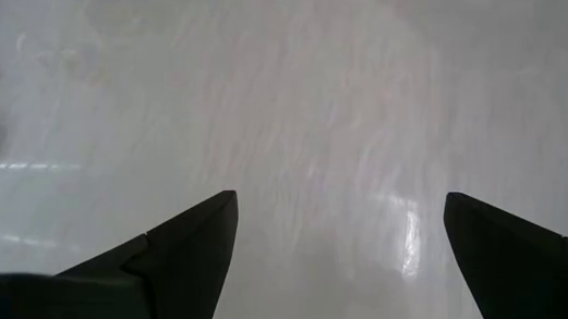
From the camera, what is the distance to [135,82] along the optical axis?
259mm

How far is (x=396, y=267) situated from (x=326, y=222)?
0.049 metres

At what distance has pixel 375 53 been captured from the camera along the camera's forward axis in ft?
0.833

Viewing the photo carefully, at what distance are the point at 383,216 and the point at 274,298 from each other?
0.270ft

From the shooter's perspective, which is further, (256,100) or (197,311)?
(256,100)

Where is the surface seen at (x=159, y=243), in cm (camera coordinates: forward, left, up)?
(7.2, 2.4, -1.7)

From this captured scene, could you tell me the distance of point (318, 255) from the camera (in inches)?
8.50

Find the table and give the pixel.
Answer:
[338, 233]

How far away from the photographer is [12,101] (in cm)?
25.9

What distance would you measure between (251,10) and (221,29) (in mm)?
28

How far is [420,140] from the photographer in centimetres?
23.2

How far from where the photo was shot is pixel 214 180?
0.234m

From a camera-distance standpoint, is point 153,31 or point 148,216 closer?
point 148,216

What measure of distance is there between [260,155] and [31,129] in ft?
0.521

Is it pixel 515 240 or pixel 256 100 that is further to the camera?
pixel 256 100

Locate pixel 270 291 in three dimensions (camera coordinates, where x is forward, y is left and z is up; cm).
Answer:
(21.2, 0.7, -7.7)

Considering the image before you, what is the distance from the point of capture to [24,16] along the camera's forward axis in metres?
0.280

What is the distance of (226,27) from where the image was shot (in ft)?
0.883
